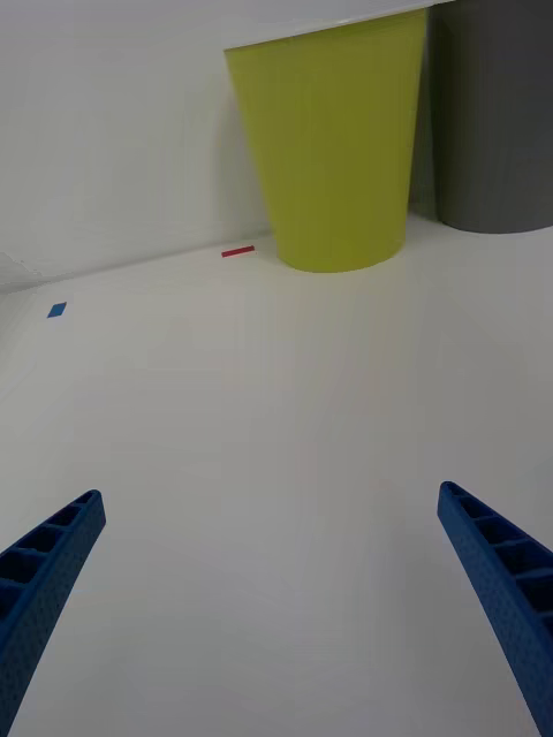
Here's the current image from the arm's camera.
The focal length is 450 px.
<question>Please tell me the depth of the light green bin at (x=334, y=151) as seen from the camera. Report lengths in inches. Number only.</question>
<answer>17.2</answer>
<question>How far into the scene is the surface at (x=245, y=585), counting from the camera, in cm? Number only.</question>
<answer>24.3</answer>
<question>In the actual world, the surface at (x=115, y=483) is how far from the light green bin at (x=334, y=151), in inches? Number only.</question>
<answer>14.1</answer>
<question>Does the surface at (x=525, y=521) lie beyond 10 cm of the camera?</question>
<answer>Yep.</answer>
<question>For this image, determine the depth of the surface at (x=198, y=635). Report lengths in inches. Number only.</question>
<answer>8.9</answer>
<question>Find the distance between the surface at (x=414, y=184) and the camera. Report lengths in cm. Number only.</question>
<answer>64.2</answer>
